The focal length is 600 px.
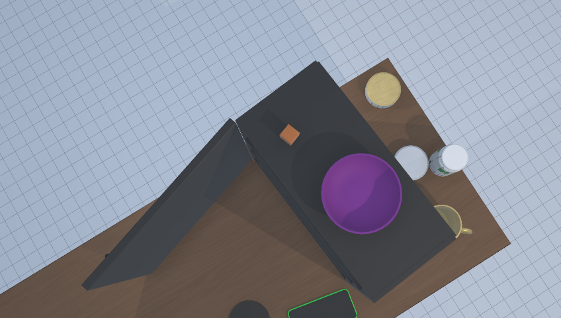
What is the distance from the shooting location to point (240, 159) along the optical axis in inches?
52.71

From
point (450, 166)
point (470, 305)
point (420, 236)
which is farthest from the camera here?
point (470, 305)

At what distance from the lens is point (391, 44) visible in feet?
7.295

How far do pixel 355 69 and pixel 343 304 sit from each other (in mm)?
1040

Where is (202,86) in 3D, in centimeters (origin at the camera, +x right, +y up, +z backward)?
(-28.9, 26.7, -221.2)

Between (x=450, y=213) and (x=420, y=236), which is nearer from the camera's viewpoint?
(x=420, y=236)

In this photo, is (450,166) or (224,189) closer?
(450,166)

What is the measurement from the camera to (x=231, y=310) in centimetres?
143.6

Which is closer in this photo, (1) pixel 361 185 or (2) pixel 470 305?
(1) pixel 361 185

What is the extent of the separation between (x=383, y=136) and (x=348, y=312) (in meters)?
0.435

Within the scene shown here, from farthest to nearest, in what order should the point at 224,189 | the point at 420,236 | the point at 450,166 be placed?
the point at 224,189 → the point at 450,166 → the point at 420,236

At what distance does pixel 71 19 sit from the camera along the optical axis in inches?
88.67

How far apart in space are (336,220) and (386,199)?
0.093m

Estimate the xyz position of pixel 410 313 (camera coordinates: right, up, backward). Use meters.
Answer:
(0.454, -0.539, -2.098)

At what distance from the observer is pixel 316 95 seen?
3.350 feet

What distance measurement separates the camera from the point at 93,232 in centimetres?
214.8

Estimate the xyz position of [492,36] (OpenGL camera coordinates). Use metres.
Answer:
(0.784, 0.451, -2.222)

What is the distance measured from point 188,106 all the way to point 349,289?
1041 millimetres

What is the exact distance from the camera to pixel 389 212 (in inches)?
38.35

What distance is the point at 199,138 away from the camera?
2.187 metres

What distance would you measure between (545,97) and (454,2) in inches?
18.89

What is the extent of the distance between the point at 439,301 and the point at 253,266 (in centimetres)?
93.0

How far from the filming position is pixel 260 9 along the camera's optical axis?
224.7cm
